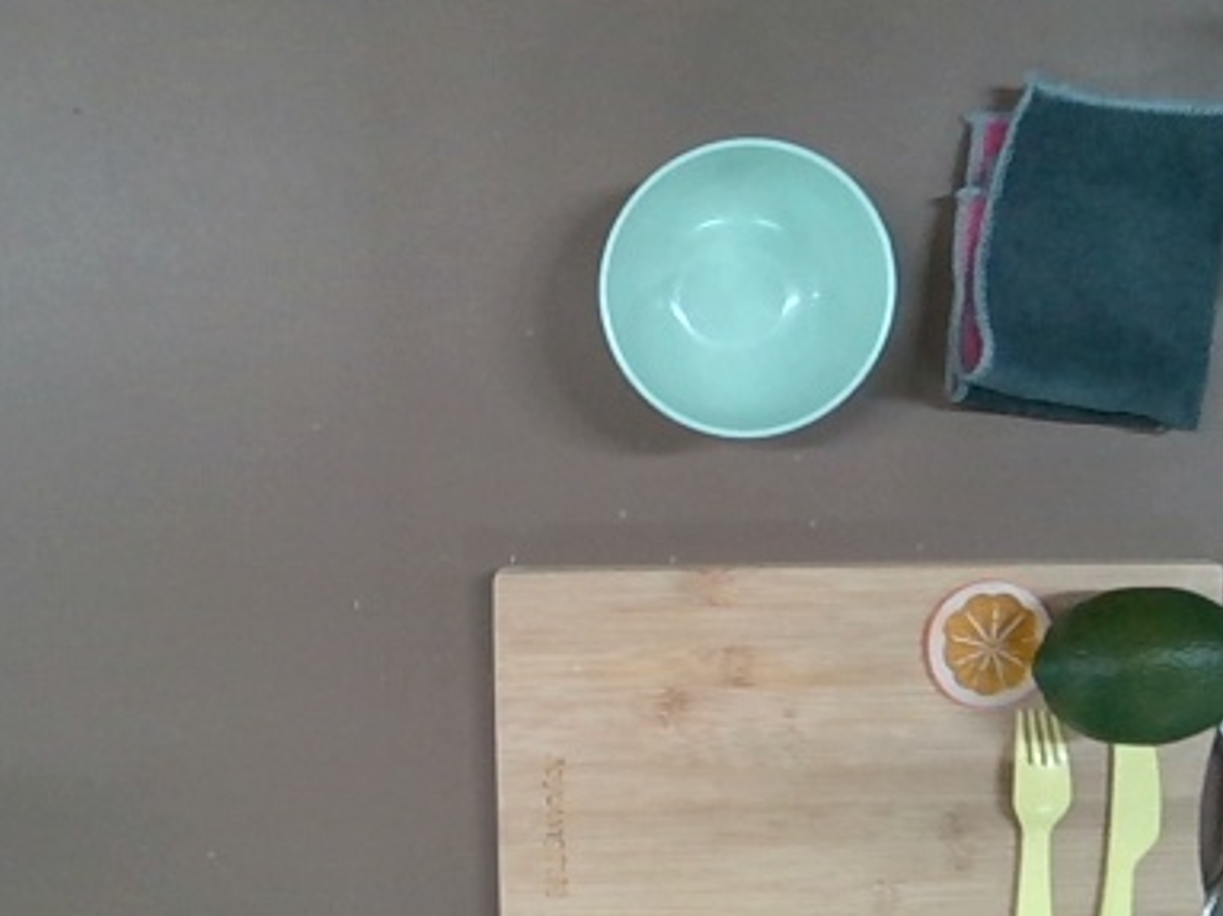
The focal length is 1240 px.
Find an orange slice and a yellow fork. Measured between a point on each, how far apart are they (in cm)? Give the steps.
Orange slice: pixel (985, 633), depth ~ 55.3 cm
Yellow fork: pixel (1039, 799), depth ~ 55.7 cm
Gap in the image plane ~ 8.0 cm
Depth gap = 55.7 - 55.3 = 0.4 cm
Distance = sqrt(gap in the image plane**2 + depth gap**2) = sqrt(8.0**2 + 0.4**2) = 8.0 cm
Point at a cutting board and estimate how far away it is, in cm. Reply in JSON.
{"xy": [742, 783], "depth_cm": 57.1}
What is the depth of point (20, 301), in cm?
56.6
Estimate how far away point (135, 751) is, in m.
0.59
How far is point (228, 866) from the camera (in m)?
0.60
